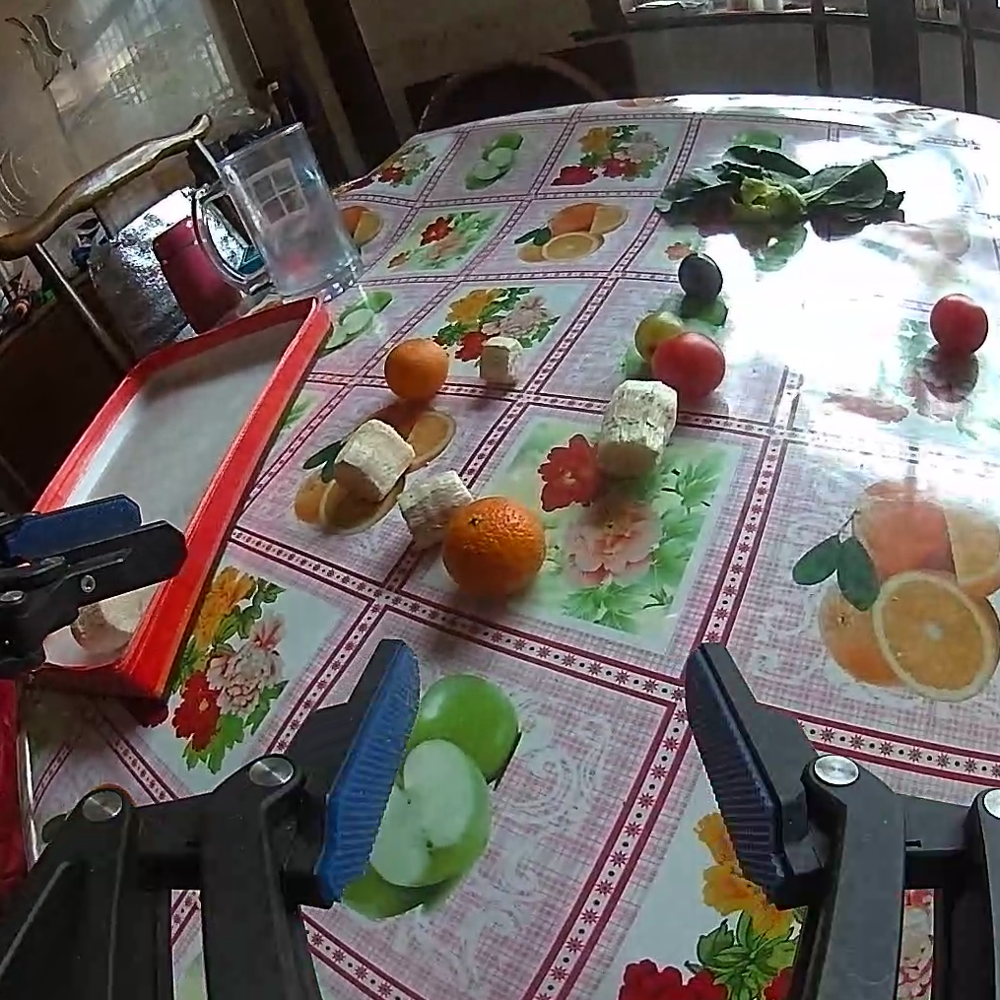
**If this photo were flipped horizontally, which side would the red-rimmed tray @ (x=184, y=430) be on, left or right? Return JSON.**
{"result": "right"}

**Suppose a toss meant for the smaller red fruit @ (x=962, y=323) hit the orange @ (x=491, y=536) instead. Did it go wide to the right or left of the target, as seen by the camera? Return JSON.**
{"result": "left"}

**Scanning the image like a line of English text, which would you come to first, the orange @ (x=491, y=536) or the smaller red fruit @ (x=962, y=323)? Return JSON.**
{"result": "the orange"}

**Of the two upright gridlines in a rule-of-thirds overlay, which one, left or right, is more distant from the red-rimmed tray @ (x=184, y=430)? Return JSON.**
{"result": "right"}

